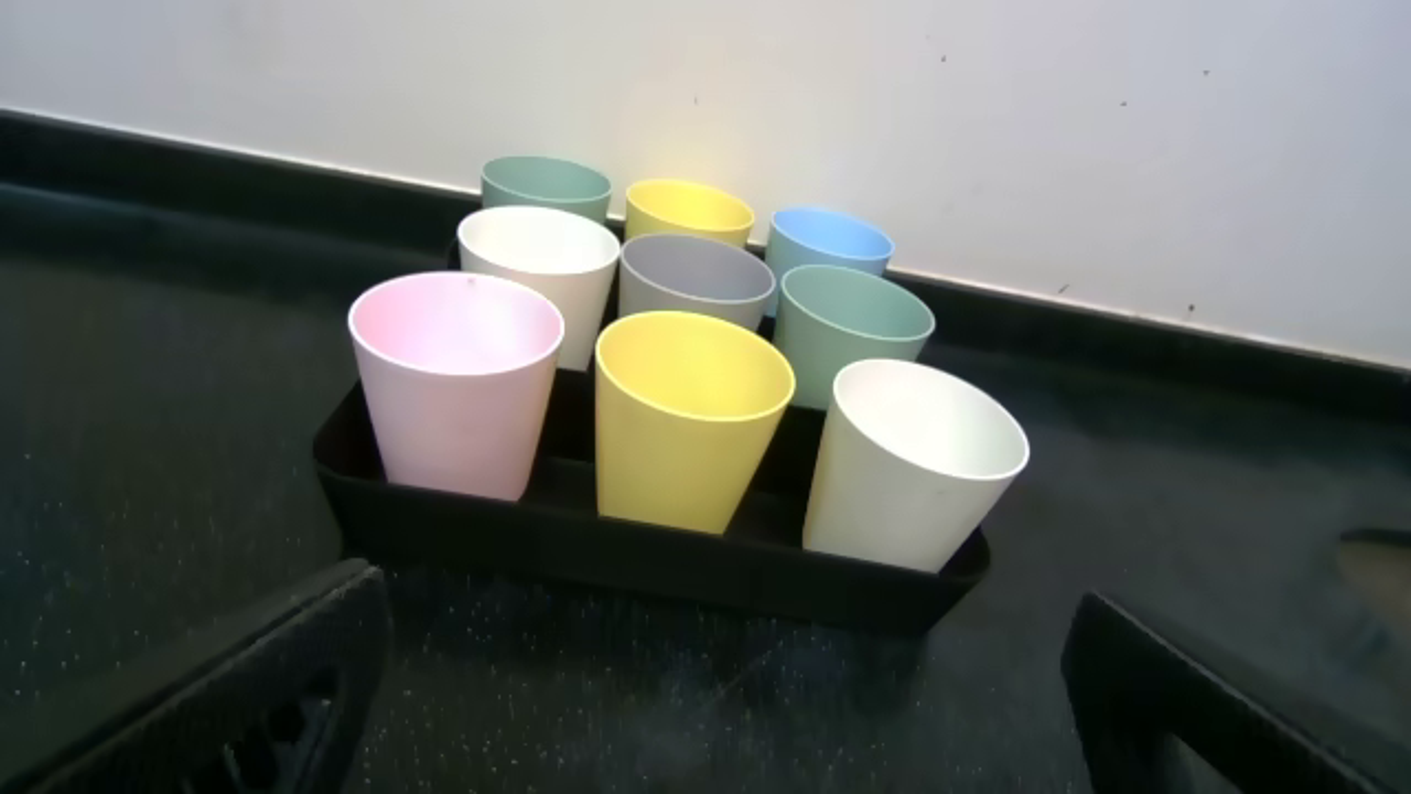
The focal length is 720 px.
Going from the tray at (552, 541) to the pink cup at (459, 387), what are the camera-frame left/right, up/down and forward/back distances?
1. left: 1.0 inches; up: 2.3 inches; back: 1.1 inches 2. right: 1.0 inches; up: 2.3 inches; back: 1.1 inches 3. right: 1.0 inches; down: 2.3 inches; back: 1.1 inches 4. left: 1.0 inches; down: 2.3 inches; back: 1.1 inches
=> 1.
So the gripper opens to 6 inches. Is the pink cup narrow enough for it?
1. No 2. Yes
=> 2.
